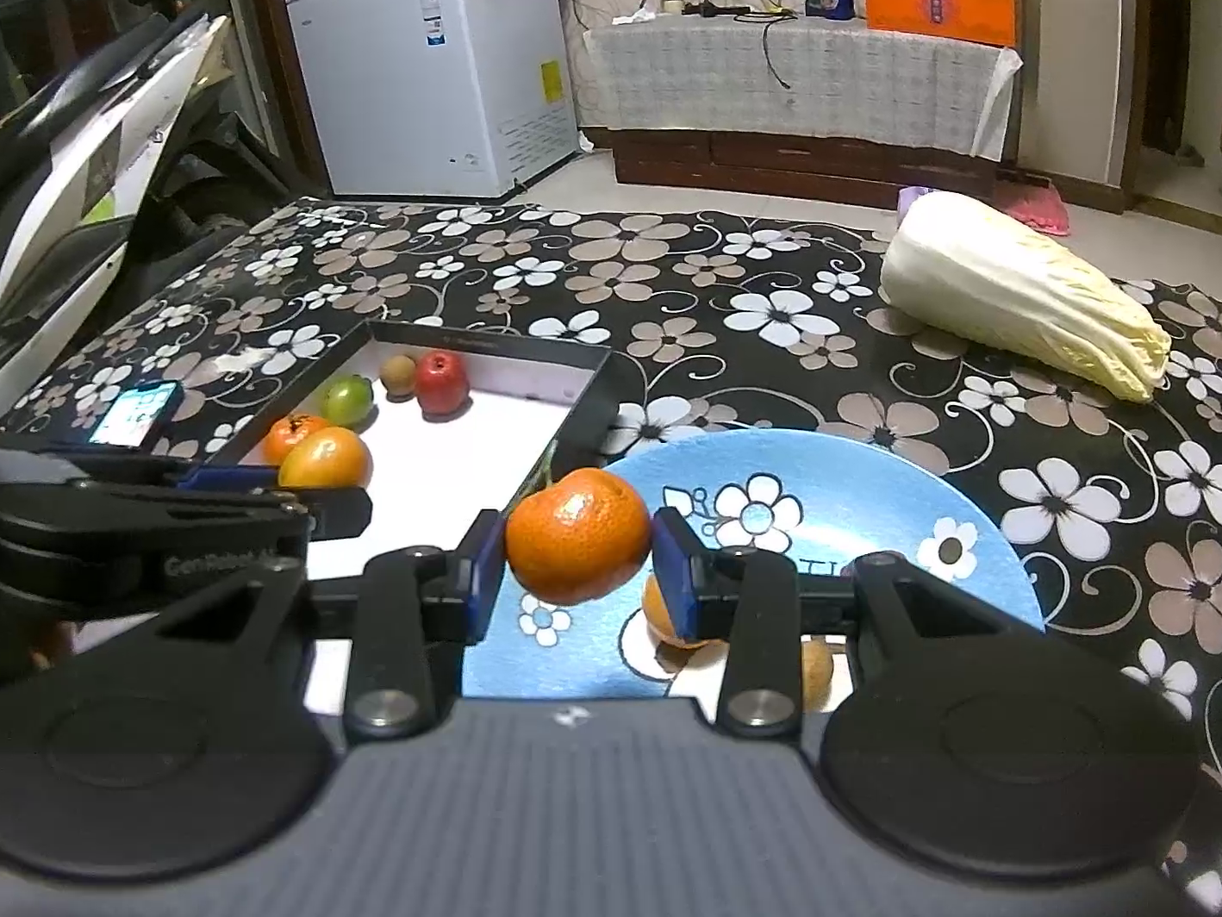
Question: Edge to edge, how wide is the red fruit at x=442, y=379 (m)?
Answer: 0.031

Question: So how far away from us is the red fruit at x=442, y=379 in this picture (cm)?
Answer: 35.6

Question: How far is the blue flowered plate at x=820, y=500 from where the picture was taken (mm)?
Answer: 261

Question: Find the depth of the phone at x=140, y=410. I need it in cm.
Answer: 41.4

